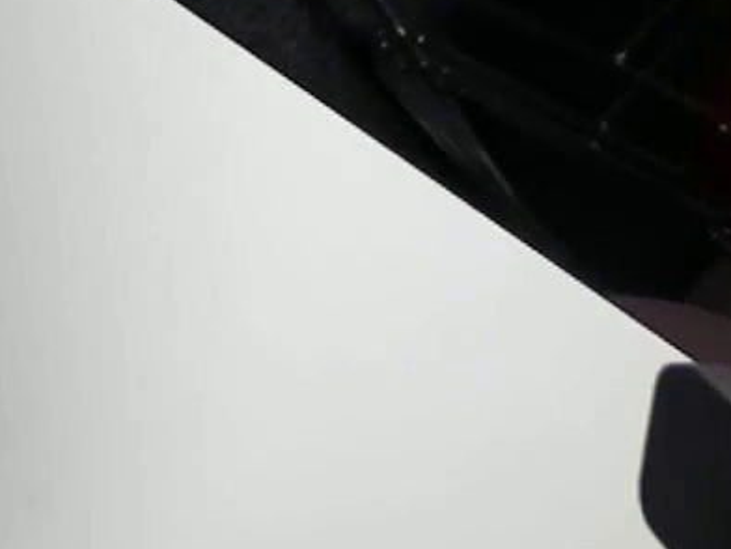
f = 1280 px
Of pixel (431, 415) and pixel (138, 262), nearest the camera position is pixel (138, 262).
As far as I can tell, pixel (332, 531) is 54.8 cm from the camera.
Pixel (161, 331) lies at roughly 46.5 cm from the camera.
In camera coordinates, pixel (118, 320) has a depth of 45.4 cm.
Pixel (431, 415) and pixel (118, 320) sit about 15.3 cm from each other.
The camera is separated from pixel (435, 406) by 54.7 cm.
